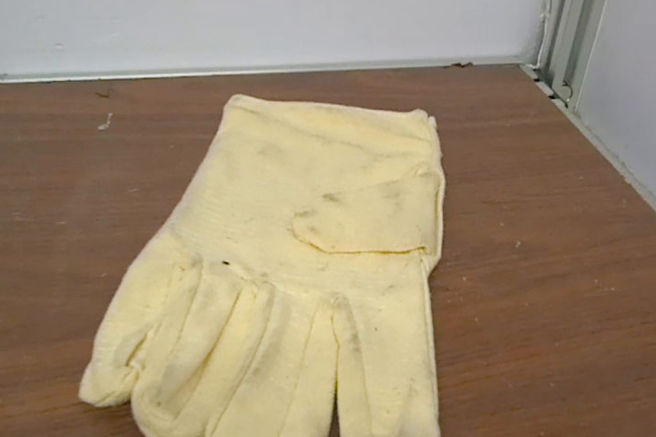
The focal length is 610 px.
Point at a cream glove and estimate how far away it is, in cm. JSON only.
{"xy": [300, 289], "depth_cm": 26.6}
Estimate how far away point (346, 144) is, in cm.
37.2
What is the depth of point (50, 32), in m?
0.423
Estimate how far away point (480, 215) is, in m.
0.343
